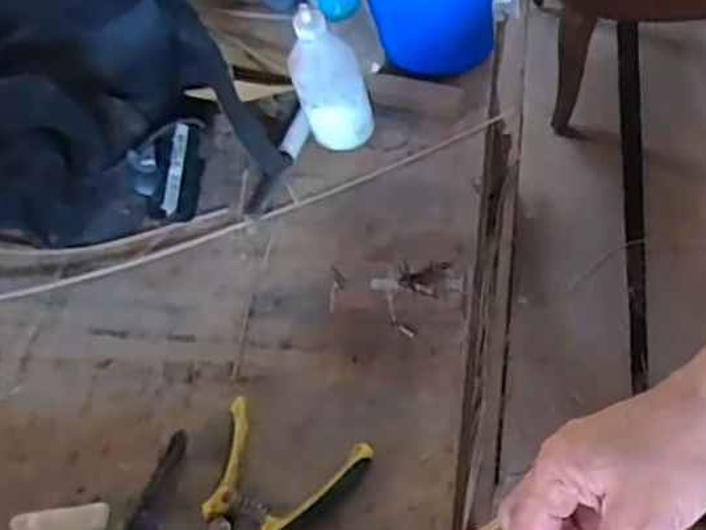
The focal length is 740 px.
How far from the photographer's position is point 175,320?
2.620ft

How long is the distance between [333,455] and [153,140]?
389 millimetres

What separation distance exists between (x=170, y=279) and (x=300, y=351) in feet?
0.564

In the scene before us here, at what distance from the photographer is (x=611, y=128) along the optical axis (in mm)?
1660

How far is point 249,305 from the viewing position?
0.779 m

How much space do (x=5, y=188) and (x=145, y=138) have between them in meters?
0.135

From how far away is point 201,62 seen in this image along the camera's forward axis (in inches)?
35.16

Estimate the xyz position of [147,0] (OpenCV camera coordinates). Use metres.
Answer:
(-0.209, -0.287, 0.881)

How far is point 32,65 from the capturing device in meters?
0.951

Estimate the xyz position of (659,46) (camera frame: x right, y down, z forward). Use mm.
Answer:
(733, -527, 1653)

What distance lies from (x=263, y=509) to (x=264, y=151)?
1.317 ft

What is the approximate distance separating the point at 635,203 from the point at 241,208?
0.986 metres

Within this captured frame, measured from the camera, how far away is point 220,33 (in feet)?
3.354

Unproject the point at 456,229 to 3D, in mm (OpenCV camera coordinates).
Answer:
(115, -38, 788)

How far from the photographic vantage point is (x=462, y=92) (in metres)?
0.870

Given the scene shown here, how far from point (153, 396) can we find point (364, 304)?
8.25 inches

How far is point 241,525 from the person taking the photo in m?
0.649

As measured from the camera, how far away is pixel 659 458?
12.29 inches
